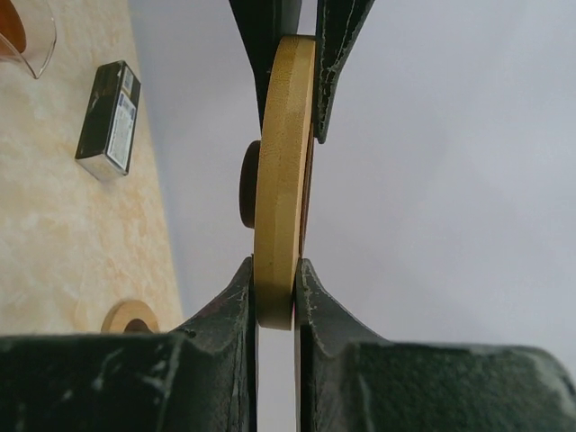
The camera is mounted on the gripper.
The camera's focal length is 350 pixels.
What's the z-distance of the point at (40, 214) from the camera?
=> 36.9 cm or so.
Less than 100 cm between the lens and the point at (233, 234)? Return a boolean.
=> True
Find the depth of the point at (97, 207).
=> 46.1 cm, roughly.
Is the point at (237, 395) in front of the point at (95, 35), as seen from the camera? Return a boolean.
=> True
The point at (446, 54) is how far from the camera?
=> Estimated at 60.0 cm.
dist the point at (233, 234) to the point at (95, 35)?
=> Close to 38.4 cm.
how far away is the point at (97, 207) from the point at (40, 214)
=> Close to 9.4 cm.
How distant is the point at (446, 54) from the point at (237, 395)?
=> Straight line: 68.6 cm.
